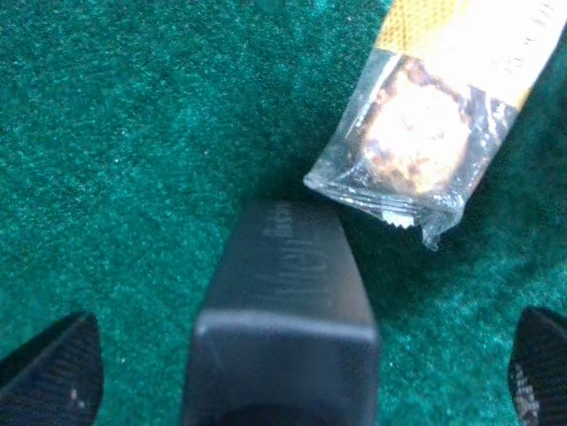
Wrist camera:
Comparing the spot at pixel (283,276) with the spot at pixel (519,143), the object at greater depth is the spot at pixel (519,143).
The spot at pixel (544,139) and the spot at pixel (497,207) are 2.7 centimetres apart.
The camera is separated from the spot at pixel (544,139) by 18.5 centimetres.
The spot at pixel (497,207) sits 19.1 centimetres from the camera.
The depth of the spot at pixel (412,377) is 20.7 centimetres.
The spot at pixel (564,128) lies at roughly 18.4 centimetres from the camera.
